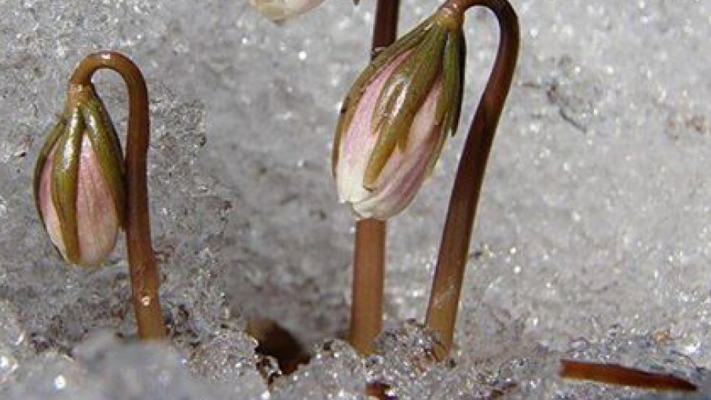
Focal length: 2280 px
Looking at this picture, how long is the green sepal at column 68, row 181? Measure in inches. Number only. 0.5
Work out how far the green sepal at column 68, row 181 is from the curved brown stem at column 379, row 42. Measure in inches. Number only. 1.2
